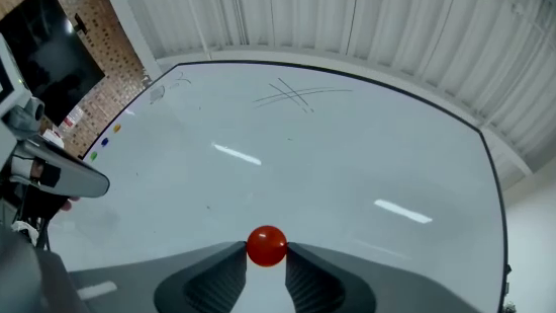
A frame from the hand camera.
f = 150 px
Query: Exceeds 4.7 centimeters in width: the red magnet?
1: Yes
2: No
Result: 2
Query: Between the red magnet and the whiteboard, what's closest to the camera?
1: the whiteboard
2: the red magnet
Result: 2
